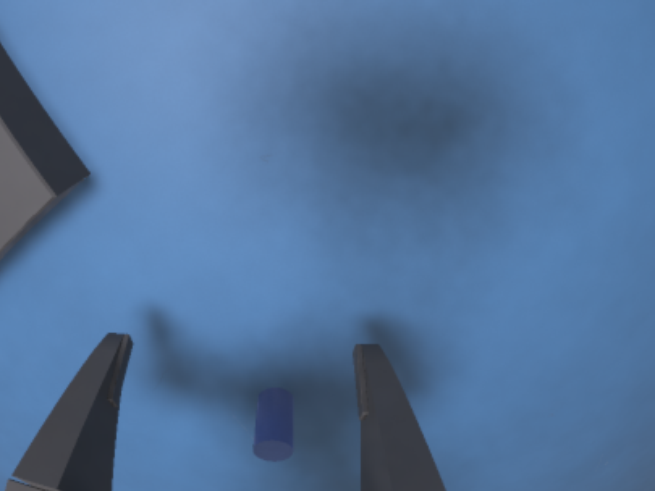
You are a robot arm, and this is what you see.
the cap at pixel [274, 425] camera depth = 6 inches
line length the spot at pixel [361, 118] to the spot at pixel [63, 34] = 4 inches
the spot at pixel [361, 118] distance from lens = 4 inches
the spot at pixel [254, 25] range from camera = 4 inches
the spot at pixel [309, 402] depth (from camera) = 6 inches
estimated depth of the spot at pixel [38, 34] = 3 inches
